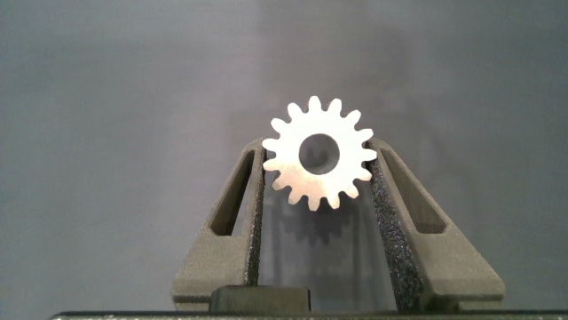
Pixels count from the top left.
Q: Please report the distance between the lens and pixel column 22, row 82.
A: Roughly 6.7 in from the viewpoint.
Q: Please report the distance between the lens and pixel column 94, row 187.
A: Roughly 6.6 in from the viewpoint.
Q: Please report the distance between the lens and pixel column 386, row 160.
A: Roughly 4.1 in from the viewpoint.
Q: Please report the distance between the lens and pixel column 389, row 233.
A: Roughly 3.6 in from the viewpoint.
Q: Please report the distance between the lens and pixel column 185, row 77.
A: Roughly 6.5 in from the viewpoint.
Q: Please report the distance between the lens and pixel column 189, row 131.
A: Roughly 6.5 in from the viewpoint.
